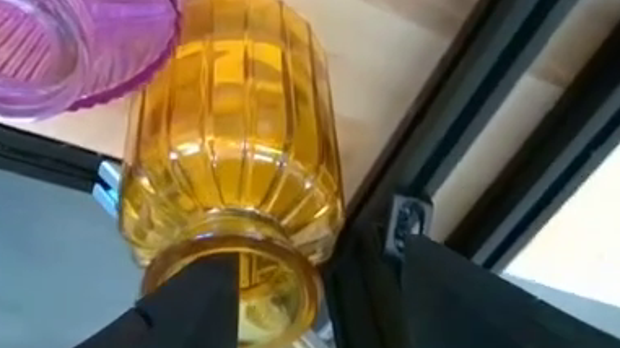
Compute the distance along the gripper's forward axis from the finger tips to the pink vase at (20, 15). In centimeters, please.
~1.8 cm.

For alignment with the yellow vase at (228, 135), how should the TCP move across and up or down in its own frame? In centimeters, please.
2.0 cm to the left, then 2.3 cm up.

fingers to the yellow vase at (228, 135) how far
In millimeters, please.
~33 mm.

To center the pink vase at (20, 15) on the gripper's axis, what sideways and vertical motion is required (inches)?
2.5 in to the left, then 1.9 in up.

